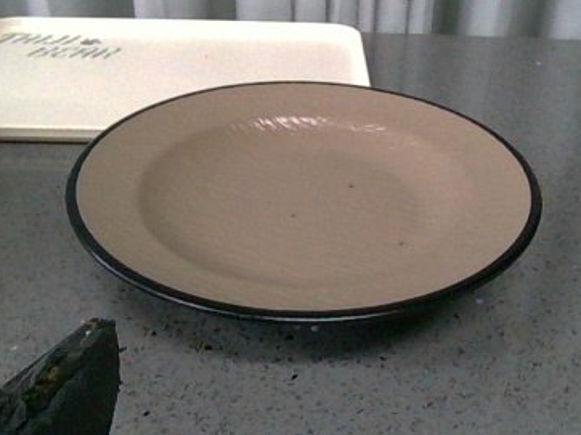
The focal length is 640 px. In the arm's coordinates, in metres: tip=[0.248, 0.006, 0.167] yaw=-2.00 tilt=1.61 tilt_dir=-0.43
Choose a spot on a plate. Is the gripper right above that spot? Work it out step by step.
Plate: at (304, 196)
Spot straight below the gripper: below the image
Error right in the image: about -0.015 m
Error up in the image: about 0.224 m
Image right, in the arm's axes = (cos(yaw), sin(yaw)) = (cos(-2.00), sin(-2.00)) = (-0.416, -0.909)
Image up, in the arm's axes = (-sin(yaw), cos(yaw)) = (0.909, -0.416)
Move = error right * image right + error up * image up = -0.015 * (-0.416, -0.909) + 0.224 * (0.909, -0.416) = (0.210, -0.080) m
Target = tip + move = (0.248, 0.006) + (0.210, -0.080) = (0.458, -0.074) m
Length of the move = sqrt(0.210^2 + (-0.080)^2) = 0.225 m
Lined up (within 0.02 m)? 0.225 >= 0.02, so no
